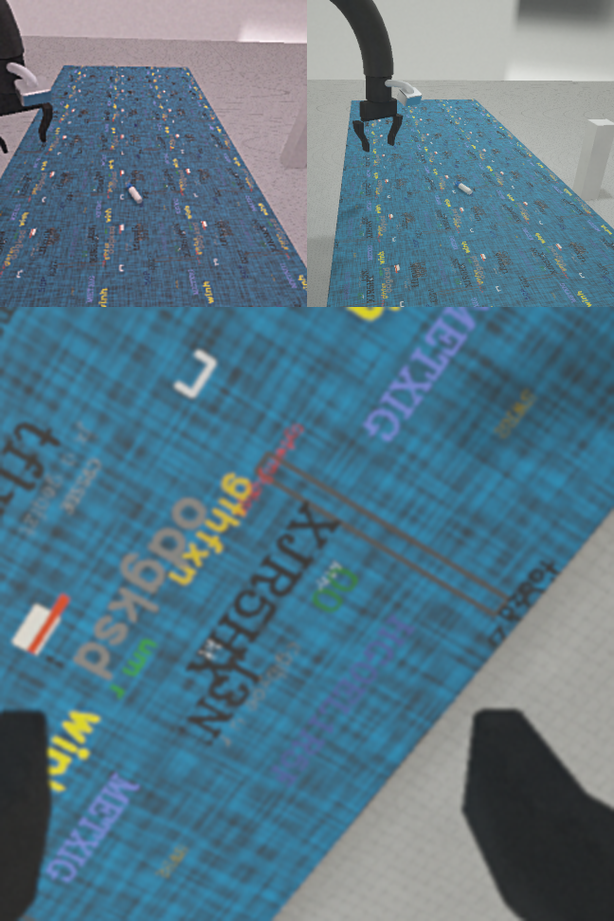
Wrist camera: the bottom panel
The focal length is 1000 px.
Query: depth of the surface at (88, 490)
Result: The surface at (88, 490) lies at roughly 25 cm from the camera.
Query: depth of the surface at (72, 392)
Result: The surface at (72, 392) lies at roughly 24 cm from the camera.
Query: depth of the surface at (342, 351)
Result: The surface at (342, 351) lies at roughly 24 cm from the camera.
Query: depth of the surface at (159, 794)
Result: The surface at (159, 794) lies at roughly 29 cm from the camera.
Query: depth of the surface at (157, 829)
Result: The surface at (157, 829) lies at roughly 30 cm from the camera.
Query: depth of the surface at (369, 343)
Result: The surface at (369, 343) lies at roughly 24 cm from the camera.
